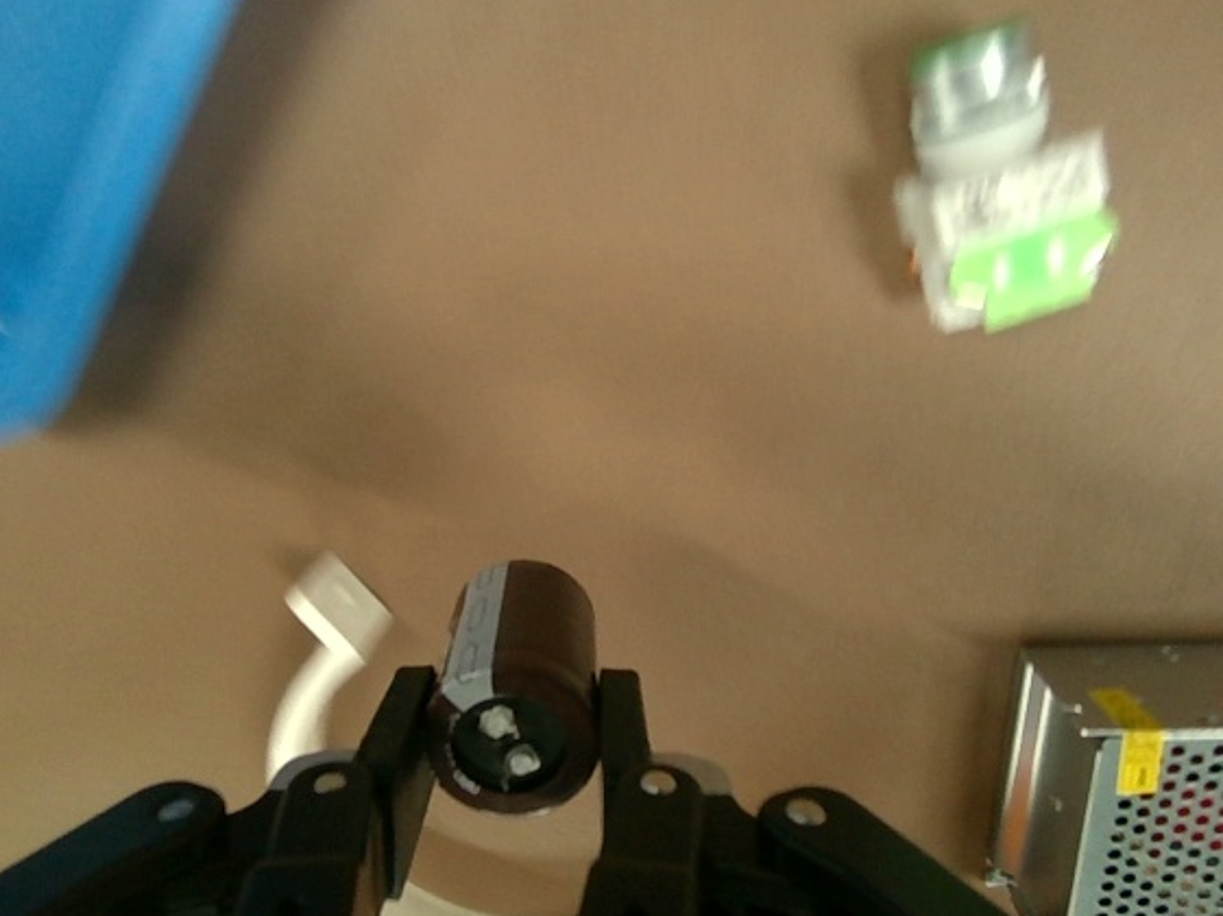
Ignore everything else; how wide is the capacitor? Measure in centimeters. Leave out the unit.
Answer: 2.7
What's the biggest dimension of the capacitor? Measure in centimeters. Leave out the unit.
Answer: 4.9
